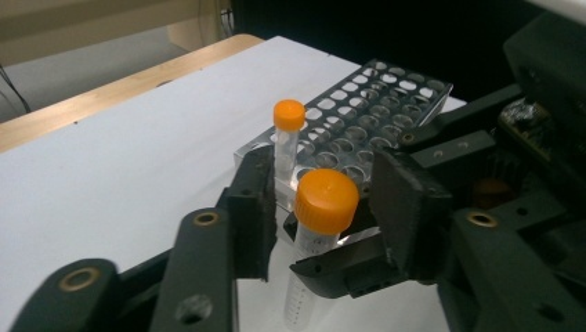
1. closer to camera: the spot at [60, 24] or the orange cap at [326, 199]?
orange cap at [326, 199]
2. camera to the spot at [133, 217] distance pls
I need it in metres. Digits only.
0.277
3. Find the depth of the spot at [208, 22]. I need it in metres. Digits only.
1.663
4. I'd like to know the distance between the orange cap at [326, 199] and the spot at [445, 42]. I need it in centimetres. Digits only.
91.2
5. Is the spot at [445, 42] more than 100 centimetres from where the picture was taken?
No.
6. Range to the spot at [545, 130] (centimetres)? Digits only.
10.6
